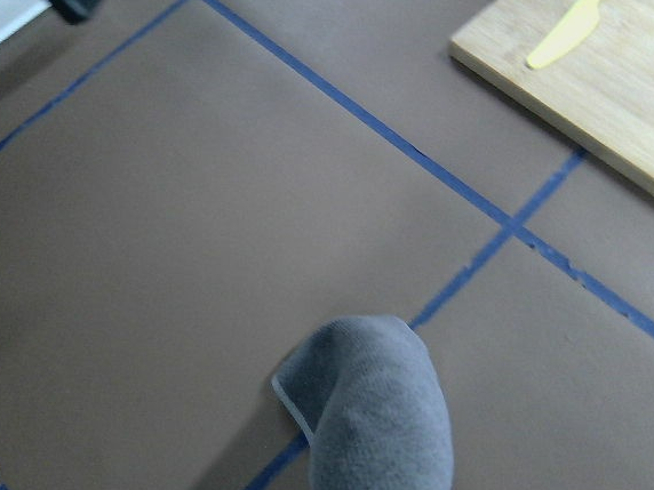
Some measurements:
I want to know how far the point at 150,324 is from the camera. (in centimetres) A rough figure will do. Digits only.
41
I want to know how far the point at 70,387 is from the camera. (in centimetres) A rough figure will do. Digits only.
40
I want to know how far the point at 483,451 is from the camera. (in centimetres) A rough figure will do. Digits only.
34
